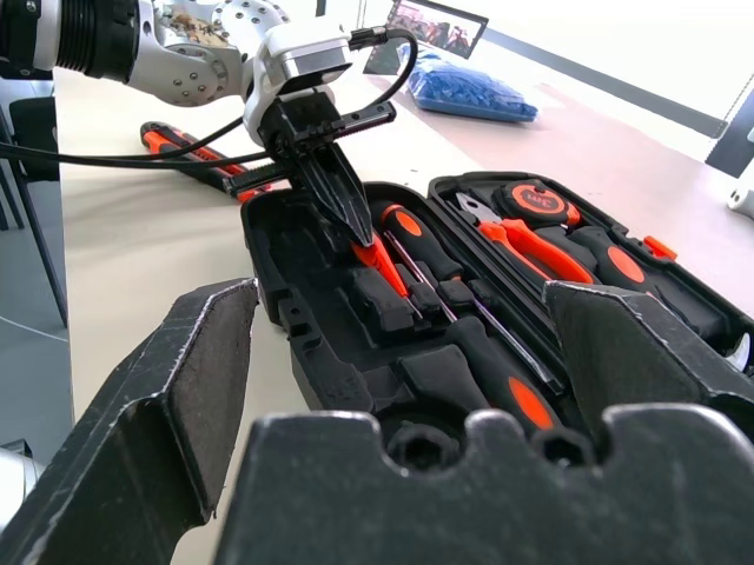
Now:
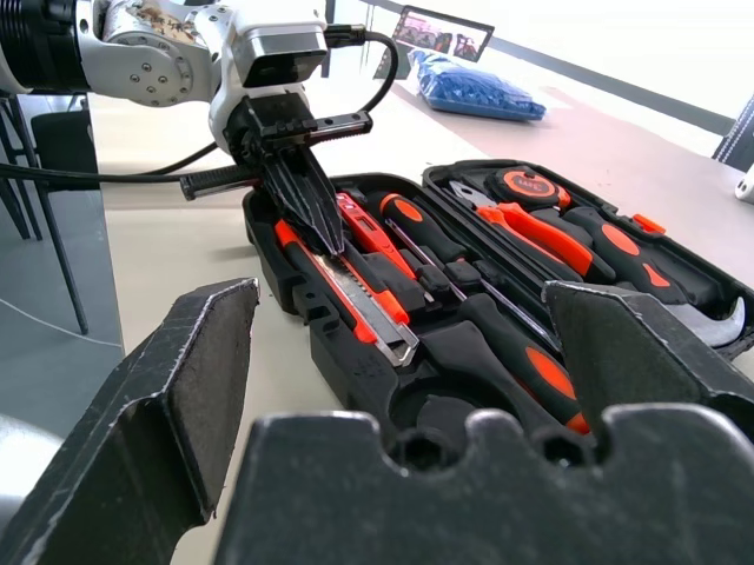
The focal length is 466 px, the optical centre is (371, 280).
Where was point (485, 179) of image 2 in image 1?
[493, 192]
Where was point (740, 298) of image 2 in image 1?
[746, 334]
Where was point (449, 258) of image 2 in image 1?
[444, 276]
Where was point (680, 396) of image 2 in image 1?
on the gripper
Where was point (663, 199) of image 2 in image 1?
[674, 216]
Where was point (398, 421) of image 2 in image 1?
hidden
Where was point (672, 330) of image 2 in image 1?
on the gripper
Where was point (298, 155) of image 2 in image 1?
moved
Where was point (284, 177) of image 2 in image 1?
moved
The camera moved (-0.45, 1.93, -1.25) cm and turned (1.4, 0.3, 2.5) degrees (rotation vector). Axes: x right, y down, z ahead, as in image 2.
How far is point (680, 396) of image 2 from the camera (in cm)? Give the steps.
Same point in image 1: it moves with the camera, so can't triangulate
Depth by eye ~ 6.2 cm
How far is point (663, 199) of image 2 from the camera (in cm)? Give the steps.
Same point in image 1: (674, 216)
Lens distortion: small
With the camera's turn undone = (674, 216) rotated by (-1.4, -0.3, -2.5) degrees = (667, 215)
Shift in y = 215 - 199 = 16 px
Pixels from centre = 215 - 280 = -65 px
Depth = (focal length * move down - pixels from centre * move ahead) / shift = (466 * 1.93 - (-65) * (-1.25)) / 16 = (899.38 - 81.25) / 16 = 818.13 / 16 = 51.1 cm
